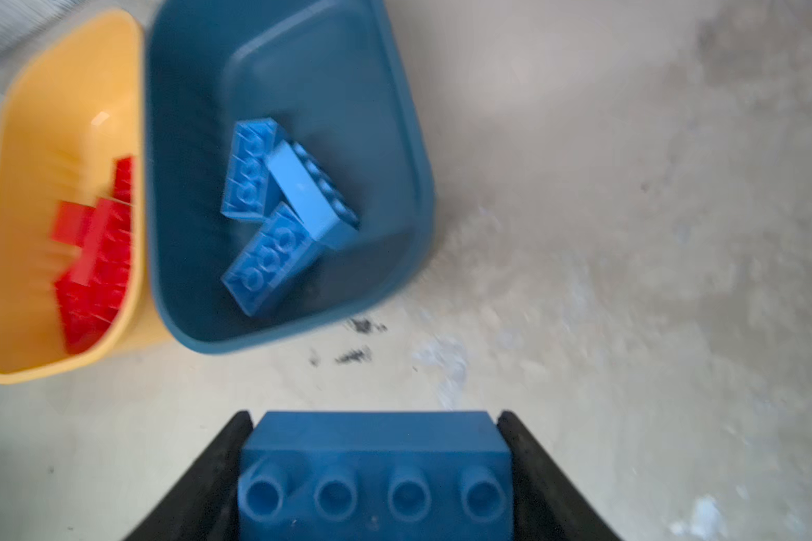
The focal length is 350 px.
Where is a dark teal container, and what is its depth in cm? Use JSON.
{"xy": [272, 40], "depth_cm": 28.8}
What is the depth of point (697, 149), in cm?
18.3
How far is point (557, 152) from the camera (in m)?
0.20
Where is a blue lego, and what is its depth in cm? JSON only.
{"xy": [356, 484], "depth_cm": 6.8}
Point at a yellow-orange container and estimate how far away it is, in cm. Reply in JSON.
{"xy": [72, 107], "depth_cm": 32.6}
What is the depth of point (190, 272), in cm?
21.5
